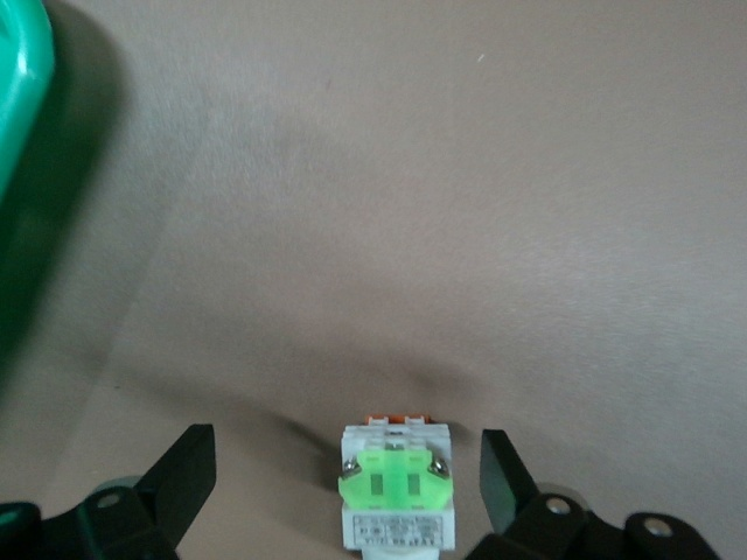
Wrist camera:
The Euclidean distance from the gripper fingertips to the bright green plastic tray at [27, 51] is sixteen centimetres.
